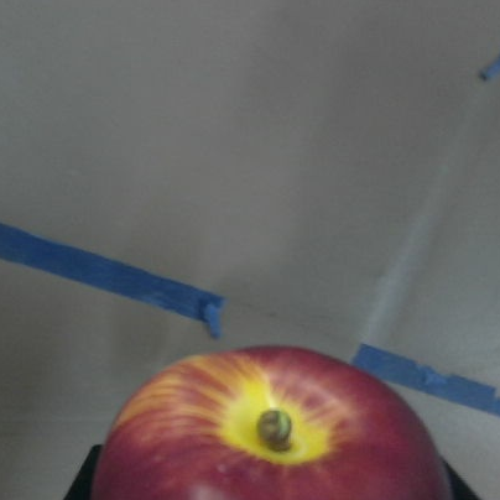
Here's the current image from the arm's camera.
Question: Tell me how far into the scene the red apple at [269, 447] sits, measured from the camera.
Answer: about 0.123 m

